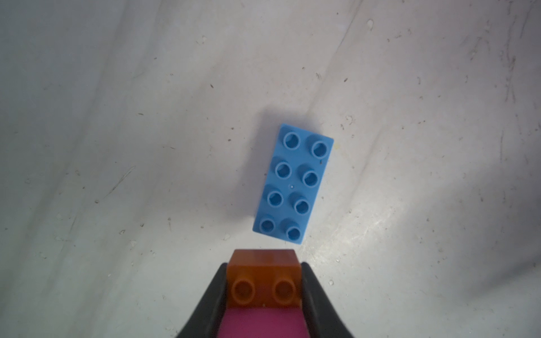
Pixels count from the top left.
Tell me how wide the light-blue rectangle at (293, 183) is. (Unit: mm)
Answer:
I'd estimate 31 mm.
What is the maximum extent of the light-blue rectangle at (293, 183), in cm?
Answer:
I'd put the light-blue rectangle at (293, 183) at 6.2 cm.
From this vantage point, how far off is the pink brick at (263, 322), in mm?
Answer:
Around 71 mm.
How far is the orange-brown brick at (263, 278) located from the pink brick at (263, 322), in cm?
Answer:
The distance is about 1.4 cm.
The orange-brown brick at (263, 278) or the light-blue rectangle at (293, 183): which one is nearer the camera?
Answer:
the orange-brown brick
